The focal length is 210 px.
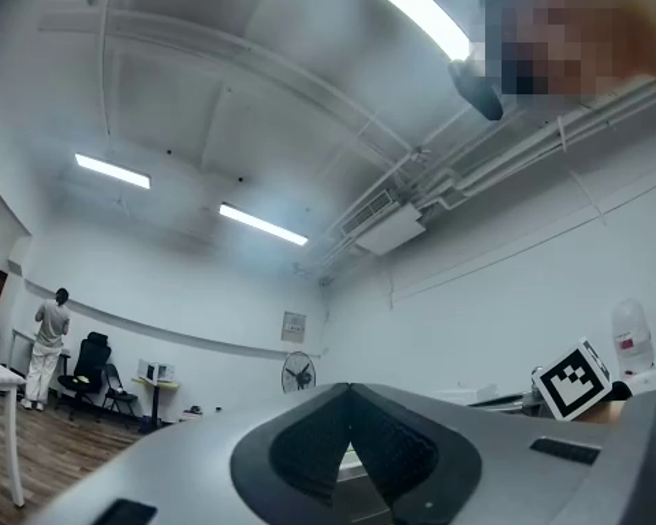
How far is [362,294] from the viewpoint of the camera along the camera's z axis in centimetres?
355.4

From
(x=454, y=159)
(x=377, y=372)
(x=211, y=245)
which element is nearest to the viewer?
(x=454, y=159)

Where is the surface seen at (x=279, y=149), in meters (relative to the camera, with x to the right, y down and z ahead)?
(-0.615, -1.391, 2.397)

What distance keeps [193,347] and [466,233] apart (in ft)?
14.337

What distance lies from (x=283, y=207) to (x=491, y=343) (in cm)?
327.9

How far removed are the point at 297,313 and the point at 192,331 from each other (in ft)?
6.399

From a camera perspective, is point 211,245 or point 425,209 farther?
point 211,245

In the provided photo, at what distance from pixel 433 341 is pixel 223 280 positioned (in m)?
3.515

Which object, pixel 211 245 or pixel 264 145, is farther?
pixel 211 245

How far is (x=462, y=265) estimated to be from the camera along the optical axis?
6.955ft

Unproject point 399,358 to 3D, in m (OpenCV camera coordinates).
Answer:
(0.935, 1.278, 2.423)

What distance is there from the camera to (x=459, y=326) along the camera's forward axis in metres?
1.910

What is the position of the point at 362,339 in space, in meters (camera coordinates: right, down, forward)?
(0.553, 1.259, 3.150)

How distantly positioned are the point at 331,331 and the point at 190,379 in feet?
8.735

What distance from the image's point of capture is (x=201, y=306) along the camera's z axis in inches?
126.13

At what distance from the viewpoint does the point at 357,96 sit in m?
1.825

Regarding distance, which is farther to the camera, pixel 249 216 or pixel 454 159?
pixel 249 216

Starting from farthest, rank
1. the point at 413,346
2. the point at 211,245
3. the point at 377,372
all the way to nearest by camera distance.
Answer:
1. the point at 211,245
2. the point at 377,372
3. the point at 413,346

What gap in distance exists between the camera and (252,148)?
238.1cm

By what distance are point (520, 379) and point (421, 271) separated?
1.762 metres

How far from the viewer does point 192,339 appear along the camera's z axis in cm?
296.5

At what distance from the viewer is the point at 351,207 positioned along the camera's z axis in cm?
246.9

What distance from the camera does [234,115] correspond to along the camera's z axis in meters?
2.011
